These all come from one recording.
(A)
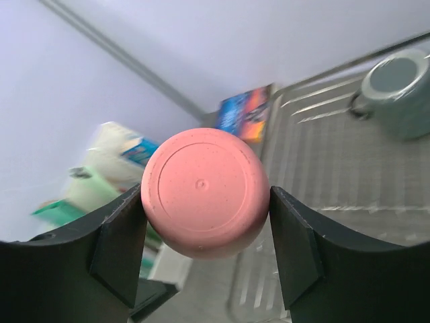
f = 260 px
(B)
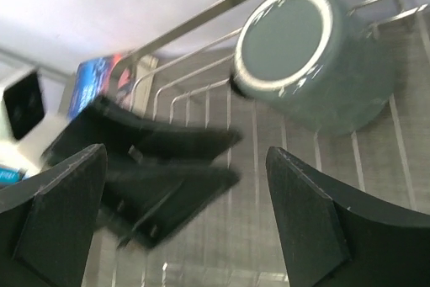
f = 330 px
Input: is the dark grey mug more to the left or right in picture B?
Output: right
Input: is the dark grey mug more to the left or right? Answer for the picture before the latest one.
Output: right
